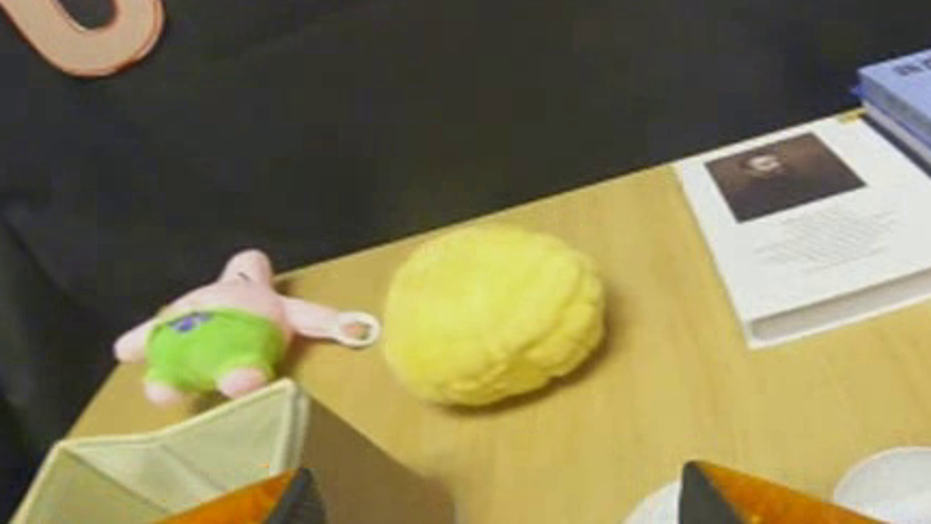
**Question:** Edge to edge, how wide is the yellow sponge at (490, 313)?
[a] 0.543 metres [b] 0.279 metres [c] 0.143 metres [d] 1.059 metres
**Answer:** [c]

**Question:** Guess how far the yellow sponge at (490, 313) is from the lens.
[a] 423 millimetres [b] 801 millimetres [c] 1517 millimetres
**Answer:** [a]

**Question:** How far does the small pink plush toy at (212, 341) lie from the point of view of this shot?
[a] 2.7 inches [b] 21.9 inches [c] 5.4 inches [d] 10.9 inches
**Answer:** [b]

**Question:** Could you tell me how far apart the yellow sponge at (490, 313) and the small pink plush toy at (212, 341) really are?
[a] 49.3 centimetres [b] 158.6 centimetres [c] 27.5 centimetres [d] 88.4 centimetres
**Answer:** [c]

